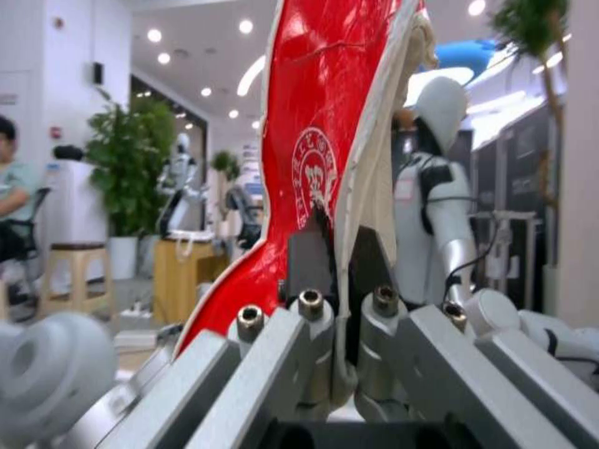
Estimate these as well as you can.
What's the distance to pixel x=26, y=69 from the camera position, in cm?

Maybe 326.4 centimeters.

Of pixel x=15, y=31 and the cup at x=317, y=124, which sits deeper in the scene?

Pixel x=15, y=31, I'd say.

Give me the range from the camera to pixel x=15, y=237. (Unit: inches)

Looks like 93.8 inches.

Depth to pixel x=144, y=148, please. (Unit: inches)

I'd say 148.2 inches.

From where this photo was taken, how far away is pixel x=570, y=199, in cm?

140.3 centimeters or so.

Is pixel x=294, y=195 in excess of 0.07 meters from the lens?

Yep

